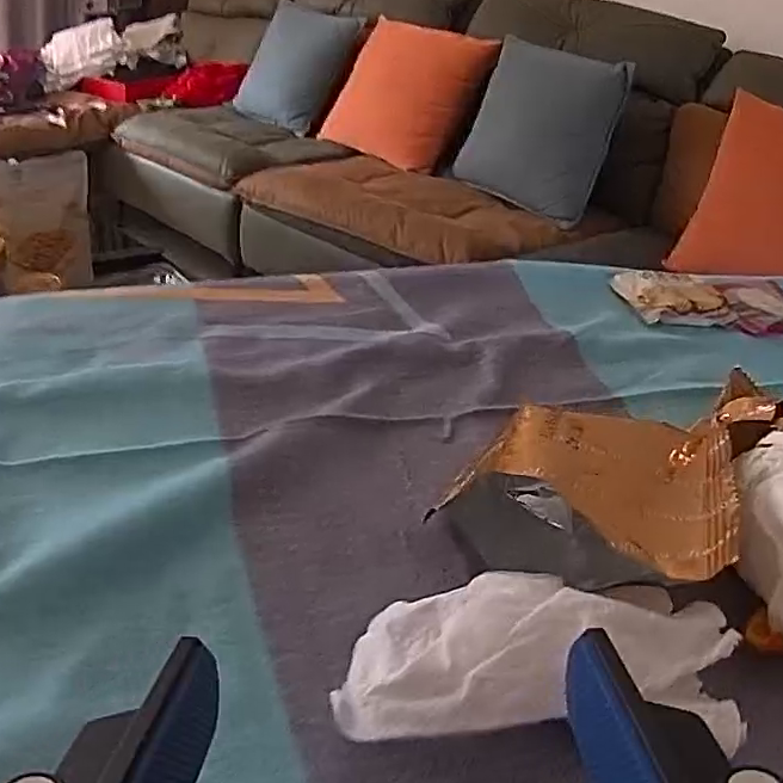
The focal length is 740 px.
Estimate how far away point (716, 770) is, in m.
0.079
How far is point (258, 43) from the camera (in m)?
2.191
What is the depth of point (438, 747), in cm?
16.9
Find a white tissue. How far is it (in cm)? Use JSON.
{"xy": [466, 660], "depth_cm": 16.1}
